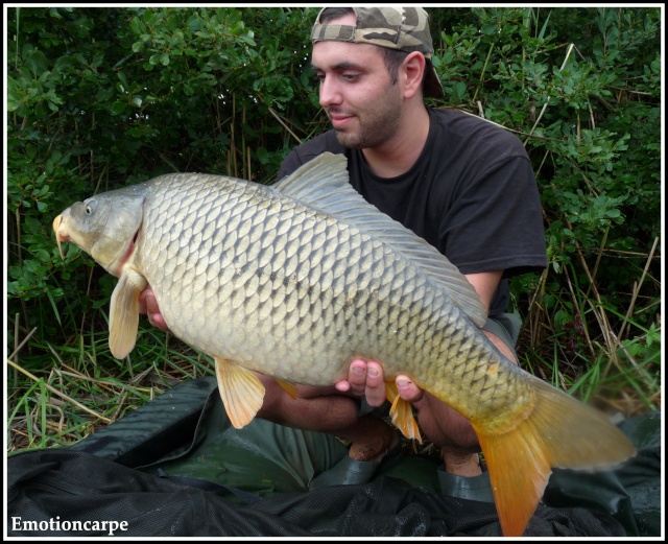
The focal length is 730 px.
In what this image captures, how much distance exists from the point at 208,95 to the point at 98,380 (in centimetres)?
99

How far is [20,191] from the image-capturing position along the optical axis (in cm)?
209

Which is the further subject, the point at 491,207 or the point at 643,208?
the point at 643,208

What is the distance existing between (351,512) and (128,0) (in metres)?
1.57

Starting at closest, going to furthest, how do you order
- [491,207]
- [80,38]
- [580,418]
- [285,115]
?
1. [580,418]
2. [491,207]
3. [80,38]
4. [285,115]

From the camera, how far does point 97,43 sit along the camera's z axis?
2.19m

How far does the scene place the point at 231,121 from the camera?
2570 millimetres

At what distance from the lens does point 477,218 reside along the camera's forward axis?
66.1 inches

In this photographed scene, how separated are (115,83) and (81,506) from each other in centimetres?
128

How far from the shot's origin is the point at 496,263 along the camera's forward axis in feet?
5.35

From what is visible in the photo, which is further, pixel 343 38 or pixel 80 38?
pixel 80 38

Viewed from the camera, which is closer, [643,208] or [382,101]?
[382,101]

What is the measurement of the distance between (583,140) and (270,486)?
4.62 ft

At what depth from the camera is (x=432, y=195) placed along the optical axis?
177cm

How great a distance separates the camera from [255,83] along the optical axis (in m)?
2.18

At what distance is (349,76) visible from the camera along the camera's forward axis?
1746 millimetres

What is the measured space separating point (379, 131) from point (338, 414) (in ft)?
2.25

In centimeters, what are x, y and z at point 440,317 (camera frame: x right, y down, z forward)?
(18, 8, 126)

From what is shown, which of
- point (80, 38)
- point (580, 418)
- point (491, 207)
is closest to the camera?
point (580, 418)

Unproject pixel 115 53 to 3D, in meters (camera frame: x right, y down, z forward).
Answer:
(-0.68, -0.68, 2.29)

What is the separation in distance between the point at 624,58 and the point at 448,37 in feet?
2.06

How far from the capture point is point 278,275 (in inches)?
49.5

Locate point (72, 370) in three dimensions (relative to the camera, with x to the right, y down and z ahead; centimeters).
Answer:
(-82, 31, 232)
